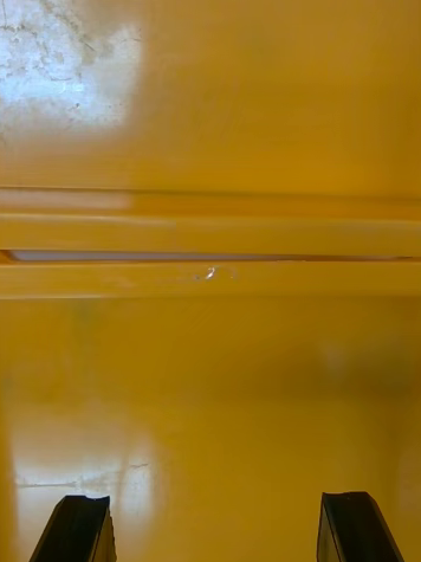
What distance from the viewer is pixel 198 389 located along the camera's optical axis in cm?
27.1

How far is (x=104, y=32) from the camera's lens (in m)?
0.223

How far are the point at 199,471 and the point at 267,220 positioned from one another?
176mm

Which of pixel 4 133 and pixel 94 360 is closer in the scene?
pixel 4 133

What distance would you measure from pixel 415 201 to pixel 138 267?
0.512ft

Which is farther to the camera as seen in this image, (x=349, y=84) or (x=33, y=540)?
(x=33, y=540)

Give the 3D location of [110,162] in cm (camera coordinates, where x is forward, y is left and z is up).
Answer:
(23.8, 5.0, 6.0)

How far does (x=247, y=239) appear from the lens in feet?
0.608

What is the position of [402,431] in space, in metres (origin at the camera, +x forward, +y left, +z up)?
(0.282, -0.119, -0.093)

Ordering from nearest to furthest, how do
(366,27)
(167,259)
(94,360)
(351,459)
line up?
(167,259) < (366,27) < (94,360) < (351,459)

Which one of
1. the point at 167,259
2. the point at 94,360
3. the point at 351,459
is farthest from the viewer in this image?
the point at 351,459

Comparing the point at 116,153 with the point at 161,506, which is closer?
the point at 116,153

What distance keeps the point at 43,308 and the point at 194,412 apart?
0.344ft

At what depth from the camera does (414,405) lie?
0.913 ft

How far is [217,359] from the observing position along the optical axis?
266 millimetres

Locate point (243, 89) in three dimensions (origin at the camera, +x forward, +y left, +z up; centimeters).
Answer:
(23.1, -1.6, 9.5)

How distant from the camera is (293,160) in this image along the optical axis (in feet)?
0.788

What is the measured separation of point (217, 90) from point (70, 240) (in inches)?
4.25

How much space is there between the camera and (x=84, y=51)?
22.5 cm

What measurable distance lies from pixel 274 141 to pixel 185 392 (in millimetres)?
148

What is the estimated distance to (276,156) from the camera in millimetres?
239

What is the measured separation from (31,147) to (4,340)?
4.16 inches

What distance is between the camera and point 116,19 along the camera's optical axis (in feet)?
0.727
